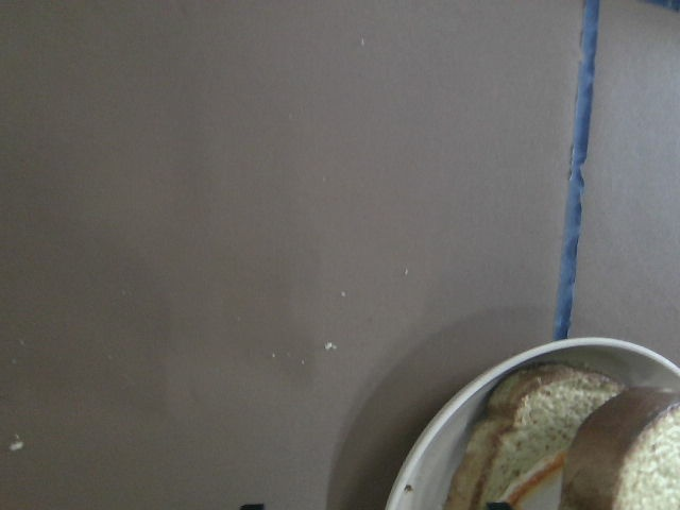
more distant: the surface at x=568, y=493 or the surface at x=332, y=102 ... The surface at x=332, y=102.
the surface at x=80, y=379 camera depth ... 195mm.
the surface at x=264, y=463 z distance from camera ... 216mm.
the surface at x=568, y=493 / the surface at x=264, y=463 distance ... 122mm.
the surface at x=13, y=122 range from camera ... 185mm.
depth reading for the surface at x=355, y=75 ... 223mm.
